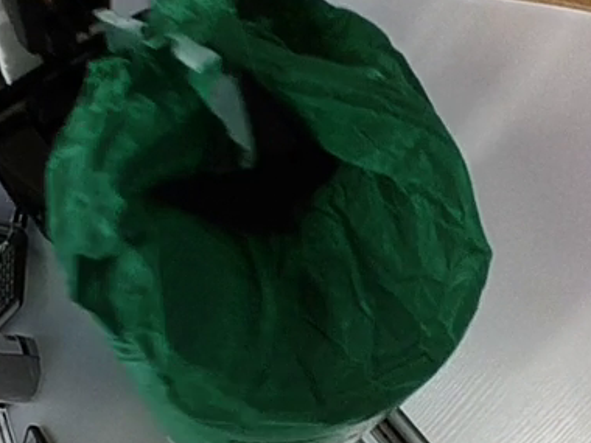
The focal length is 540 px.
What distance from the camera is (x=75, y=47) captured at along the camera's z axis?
201 millimetres

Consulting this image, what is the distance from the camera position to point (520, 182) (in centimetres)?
35.8

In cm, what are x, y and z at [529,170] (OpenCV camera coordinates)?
(16.7, -3.6, 35.6)

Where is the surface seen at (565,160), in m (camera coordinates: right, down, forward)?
(0.188, -0.042, 0.340)

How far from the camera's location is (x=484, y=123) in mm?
386

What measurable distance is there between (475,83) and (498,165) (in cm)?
7.3

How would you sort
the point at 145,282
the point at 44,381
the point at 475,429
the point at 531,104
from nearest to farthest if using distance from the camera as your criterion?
the point at 145,282, the point at 475,429, the point at 531,104, the point at 44,381

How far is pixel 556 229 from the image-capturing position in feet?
1.099

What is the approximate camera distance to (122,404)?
0.561 m

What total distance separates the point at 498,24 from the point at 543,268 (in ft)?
0.650

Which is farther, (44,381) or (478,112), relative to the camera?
(44,381)

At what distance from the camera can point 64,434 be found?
0.625 metres

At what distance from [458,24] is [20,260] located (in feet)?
2.356

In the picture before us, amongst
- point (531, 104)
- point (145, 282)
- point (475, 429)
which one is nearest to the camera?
point (145, 282)

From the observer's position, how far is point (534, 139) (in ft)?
1.173

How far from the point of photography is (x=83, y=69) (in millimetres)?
197

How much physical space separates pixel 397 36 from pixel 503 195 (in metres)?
0.181

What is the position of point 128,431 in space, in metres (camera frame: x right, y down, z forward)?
(-0.184, 0.235, 0.545)

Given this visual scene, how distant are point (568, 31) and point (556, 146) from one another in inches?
3.69

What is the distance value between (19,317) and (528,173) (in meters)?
0.766

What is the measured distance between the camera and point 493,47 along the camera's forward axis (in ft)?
1.289

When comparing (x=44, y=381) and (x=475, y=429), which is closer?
(x=475, y=429)
